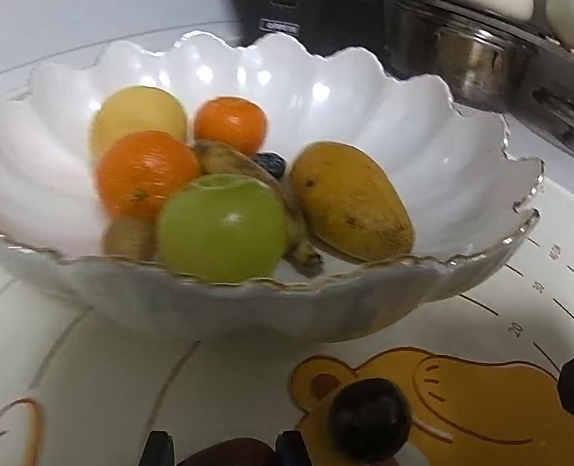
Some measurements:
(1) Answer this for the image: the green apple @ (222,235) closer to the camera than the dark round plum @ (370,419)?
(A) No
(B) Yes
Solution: A
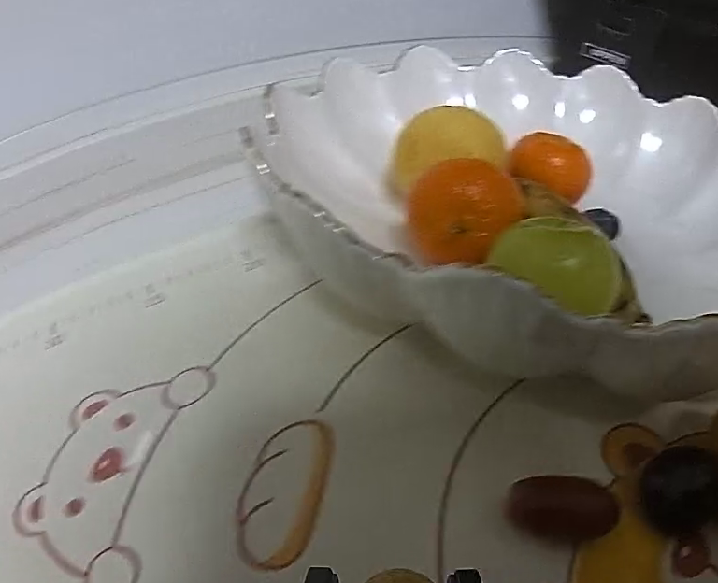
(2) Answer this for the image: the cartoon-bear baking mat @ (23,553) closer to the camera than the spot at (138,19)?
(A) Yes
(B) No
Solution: A
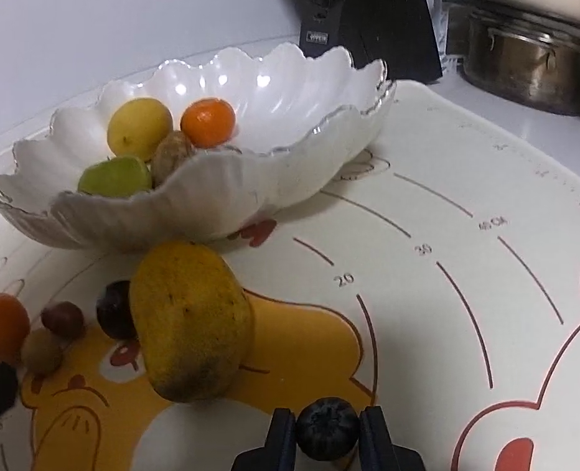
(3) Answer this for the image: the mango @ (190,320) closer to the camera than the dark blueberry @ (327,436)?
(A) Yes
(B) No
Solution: B
